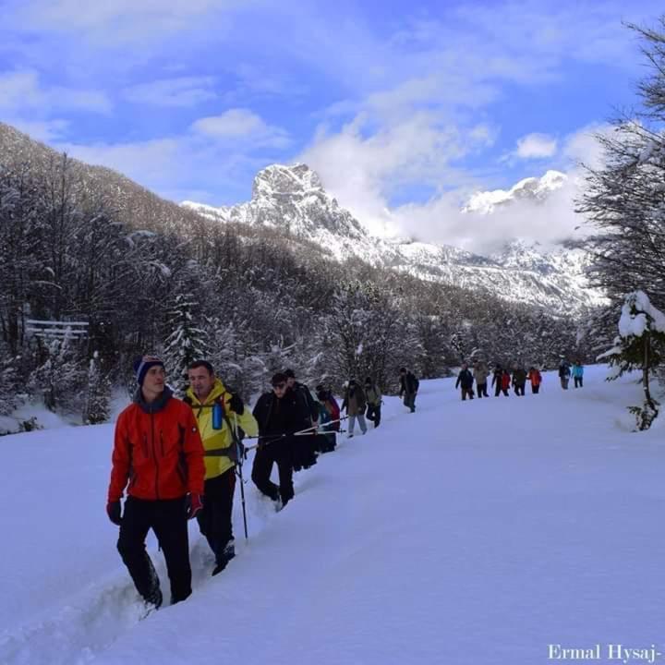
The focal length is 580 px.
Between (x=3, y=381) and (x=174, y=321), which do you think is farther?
(x=174, y=321)

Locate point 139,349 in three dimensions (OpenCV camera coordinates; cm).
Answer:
(-1249, 111, 3791)

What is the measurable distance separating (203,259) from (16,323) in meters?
47.8

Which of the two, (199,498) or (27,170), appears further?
(27,170)

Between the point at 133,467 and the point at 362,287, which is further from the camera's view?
the point at 362,287

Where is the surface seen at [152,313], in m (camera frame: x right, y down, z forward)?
(-12.07, -1.27, 39.28)

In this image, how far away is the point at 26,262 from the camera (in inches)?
1069

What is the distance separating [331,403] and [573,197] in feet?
28.5

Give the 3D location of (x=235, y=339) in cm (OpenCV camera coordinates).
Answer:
(-682, 49, 4131)

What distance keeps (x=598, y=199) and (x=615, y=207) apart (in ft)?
1.54

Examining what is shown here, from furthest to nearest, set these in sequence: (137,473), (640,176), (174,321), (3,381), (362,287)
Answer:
(362,287) > (174,321) > (3,381) > (640,176) > (137,473)

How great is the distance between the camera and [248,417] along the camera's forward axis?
5.93m

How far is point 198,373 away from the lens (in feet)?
18.4

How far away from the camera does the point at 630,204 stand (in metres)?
14.2

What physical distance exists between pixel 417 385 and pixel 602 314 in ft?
24.6

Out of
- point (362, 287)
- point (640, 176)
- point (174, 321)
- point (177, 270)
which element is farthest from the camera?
point (362, 287)

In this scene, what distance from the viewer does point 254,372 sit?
4081cm

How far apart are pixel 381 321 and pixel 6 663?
45.6 m

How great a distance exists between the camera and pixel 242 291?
6806 centimetres

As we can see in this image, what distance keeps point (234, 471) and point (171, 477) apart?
1.39 m

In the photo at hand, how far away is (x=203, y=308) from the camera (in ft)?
137

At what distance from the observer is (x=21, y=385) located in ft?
77.8

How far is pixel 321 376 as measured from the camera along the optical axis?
159ft
